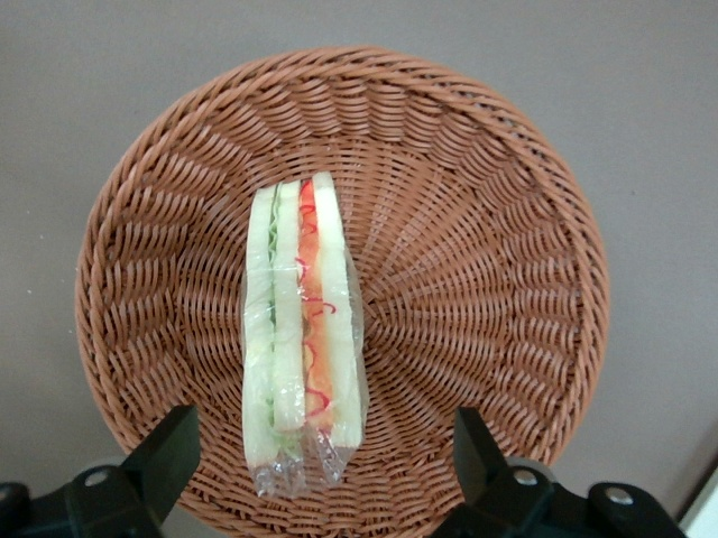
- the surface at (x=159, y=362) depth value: 273 mm
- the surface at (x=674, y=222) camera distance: 288 mm
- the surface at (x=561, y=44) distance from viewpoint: 267 mm
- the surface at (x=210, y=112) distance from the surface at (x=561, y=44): 214 mm
